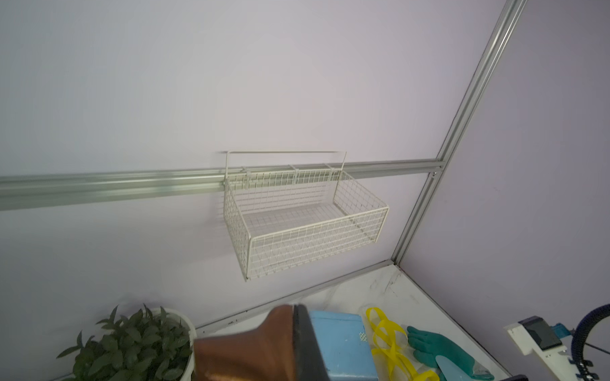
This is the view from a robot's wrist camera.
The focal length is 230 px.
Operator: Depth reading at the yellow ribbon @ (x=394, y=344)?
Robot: 23.9in
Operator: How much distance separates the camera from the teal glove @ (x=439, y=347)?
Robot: 25.0in
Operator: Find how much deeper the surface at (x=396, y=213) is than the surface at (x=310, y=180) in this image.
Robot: 12.0in
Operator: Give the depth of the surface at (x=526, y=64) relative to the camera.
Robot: 22.8in
